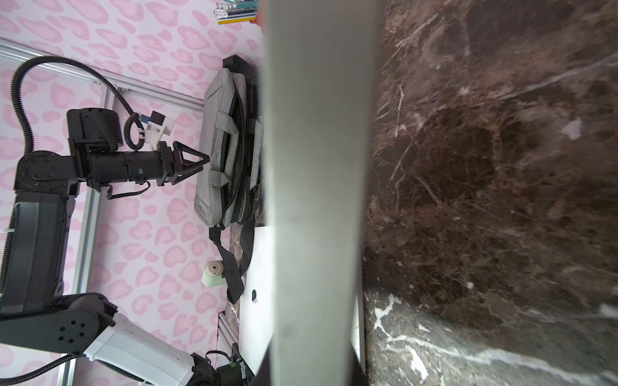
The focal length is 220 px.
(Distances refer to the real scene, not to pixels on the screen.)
Input: Say how far the spot at pixel (524, 294) is from the spot at pixel (389, 264).
Output: About 10.8 cm.
Input: Assess if the spot at pixel (488, 353) is at a larger distance from the camera than the spot at pixel (77, 292).
Output: No.
Input: Estimate how far the spot at pixel (461, 69) lies from the spot at pixel (488, 353) in the physical scene.
Output: About 22.0 cm.
Input: Estimate the camera's range to the spot at pixel (524, 294).
Output: About 15.0 cm.
Input: What's the length of the vector from the spot at pixel (77, 292) to the spot at pixel (436, 370)?
Output: About 86.5 cm.
